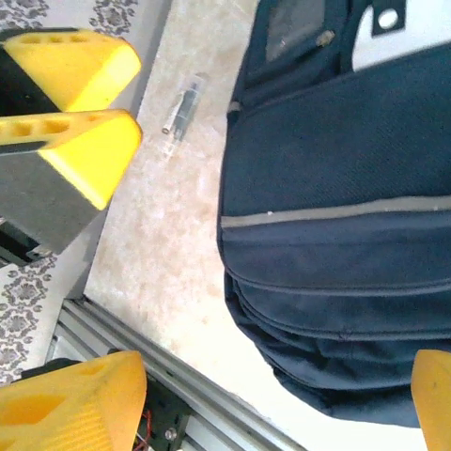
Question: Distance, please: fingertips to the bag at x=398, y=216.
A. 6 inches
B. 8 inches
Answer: A. 6 inches

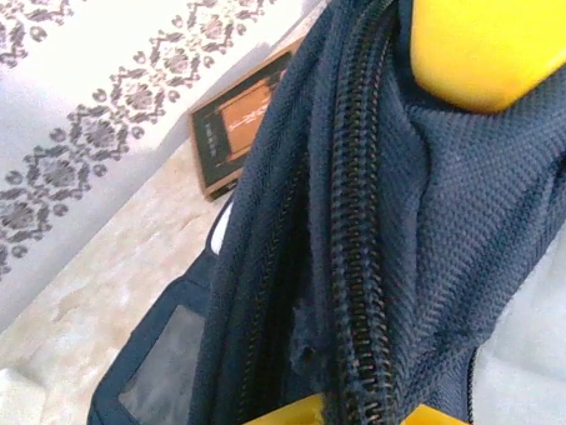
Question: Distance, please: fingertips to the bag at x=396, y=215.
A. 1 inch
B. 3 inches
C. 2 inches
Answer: C. 2 inches

